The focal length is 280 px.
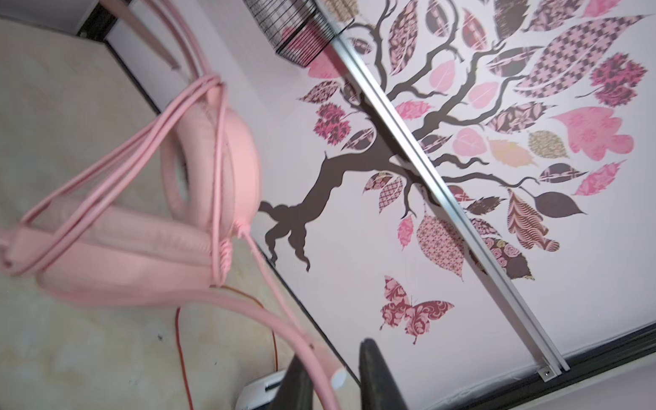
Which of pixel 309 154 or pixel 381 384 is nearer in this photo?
pixel 381 384

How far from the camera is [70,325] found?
1.107 ft

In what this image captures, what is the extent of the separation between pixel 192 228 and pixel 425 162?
0.485 metres

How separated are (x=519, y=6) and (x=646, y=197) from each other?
422 millimetres

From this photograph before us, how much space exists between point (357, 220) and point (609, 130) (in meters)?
0.515

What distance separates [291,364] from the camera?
0.271 feet

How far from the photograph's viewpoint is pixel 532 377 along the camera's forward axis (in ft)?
2.198

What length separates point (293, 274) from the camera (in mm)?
737

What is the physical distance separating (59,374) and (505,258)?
2.435 feet

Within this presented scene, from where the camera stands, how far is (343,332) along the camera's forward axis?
756 millimetres

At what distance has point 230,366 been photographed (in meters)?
0.470

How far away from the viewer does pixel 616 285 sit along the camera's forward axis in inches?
23.08

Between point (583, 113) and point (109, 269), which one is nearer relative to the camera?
point (109, 269)

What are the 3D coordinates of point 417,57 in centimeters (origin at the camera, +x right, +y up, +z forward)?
(18.1, 27.8, 55.6)

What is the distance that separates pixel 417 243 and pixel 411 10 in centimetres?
45.9

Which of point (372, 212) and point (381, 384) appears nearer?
point (381, 384)

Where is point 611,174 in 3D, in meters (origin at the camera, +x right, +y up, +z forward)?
(0.551, 0.055, 0.535)

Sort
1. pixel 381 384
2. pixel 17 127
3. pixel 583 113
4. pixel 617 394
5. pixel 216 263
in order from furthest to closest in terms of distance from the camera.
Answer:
pixel 617 394 → pixel 583 113 → pixel 17 127 → pixel 216 263 → pixel 381 384

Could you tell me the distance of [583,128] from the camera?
52.5 cm

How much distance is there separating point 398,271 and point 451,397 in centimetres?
36.0

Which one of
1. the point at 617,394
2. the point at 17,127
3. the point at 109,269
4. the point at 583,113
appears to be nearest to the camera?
the point at 109,269

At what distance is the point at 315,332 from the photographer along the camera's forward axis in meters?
0.690

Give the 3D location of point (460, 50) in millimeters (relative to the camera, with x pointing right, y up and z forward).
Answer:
(260, 282, 537)
